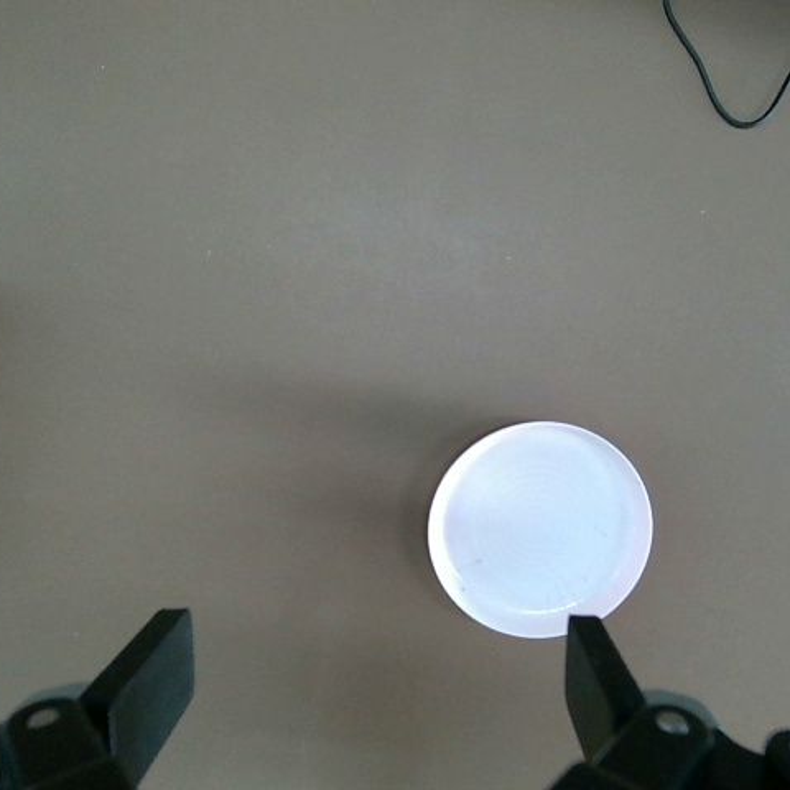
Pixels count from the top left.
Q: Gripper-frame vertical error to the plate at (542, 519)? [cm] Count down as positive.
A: 8.4
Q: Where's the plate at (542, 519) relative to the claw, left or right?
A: right
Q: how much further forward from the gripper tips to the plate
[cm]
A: 36.1
